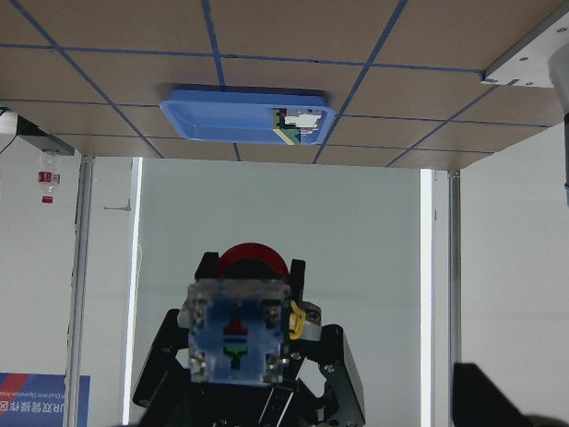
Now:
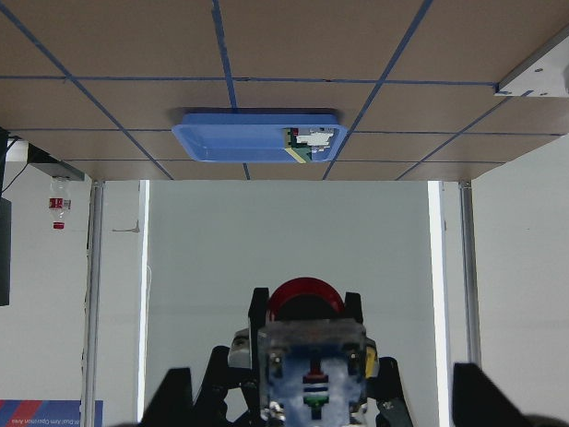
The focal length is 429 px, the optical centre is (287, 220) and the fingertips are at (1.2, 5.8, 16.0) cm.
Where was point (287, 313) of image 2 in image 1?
[229, 274]
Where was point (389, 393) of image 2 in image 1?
[330, 356]
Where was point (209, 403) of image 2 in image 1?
[161, 362]
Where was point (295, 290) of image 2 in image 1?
[241, 253]
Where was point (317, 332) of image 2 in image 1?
[243, 289]
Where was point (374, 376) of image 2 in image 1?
[316, 340]
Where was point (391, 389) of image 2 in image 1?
[332, 353]
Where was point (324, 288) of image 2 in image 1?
[269, 254]
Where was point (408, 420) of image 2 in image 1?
[348, 383]
